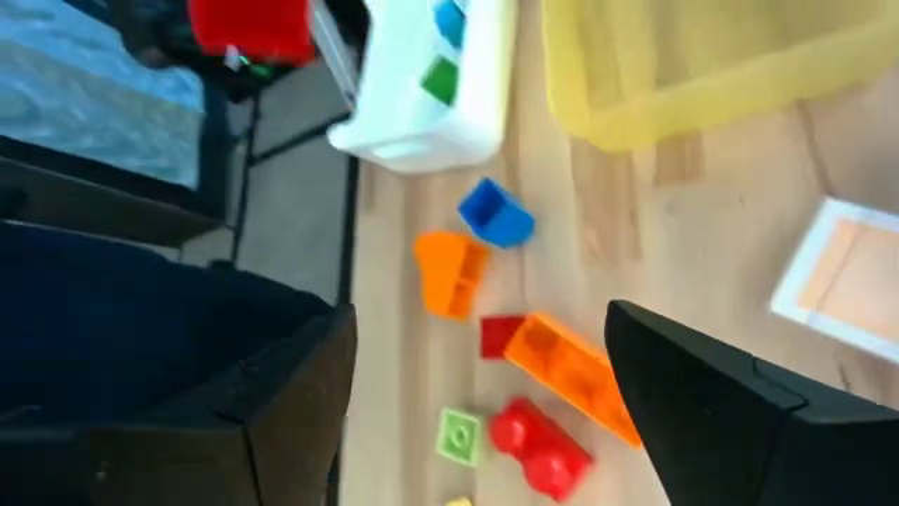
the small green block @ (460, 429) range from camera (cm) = 32.5
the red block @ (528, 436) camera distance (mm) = 287
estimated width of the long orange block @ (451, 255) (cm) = 5.3
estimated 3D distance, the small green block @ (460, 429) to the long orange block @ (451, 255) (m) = 0.127
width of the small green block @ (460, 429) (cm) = 3.0
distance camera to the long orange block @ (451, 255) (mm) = 355
